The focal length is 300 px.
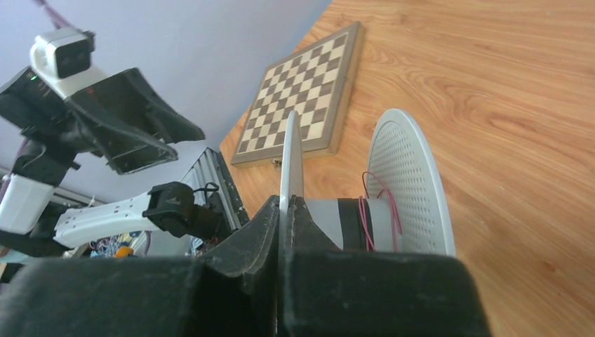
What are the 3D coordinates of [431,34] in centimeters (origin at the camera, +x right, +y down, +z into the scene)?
(21.7, -20.9, 47.1)

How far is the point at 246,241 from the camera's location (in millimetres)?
89

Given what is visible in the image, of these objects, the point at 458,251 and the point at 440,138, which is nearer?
the point at 458,251

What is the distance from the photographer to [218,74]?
2.543 feet

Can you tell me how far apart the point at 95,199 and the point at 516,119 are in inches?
37.14

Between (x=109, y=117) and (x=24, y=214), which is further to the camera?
(x=24, y=214)

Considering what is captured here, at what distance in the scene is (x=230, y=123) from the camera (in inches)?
33.55

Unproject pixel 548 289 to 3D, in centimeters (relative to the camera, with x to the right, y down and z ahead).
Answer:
(21.2, 10.2, 24.9)

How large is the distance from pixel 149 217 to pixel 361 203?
0.451 meters

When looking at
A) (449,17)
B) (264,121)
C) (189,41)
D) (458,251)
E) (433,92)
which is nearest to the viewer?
(458,251)

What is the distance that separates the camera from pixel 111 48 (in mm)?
665

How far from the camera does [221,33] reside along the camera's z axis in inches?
28.78

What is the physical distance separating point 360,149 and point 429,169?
34.0cm

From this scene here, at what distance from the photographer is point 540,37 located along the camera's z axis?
349 mm

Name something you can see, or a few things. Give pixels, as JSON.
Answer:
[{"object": "thin pink-red cable", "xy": [363, 217]}]

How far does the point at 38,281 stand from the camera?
0.105ft

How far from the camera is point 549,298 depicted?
0.246 meters

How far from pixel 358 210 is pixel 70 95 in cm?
32.2
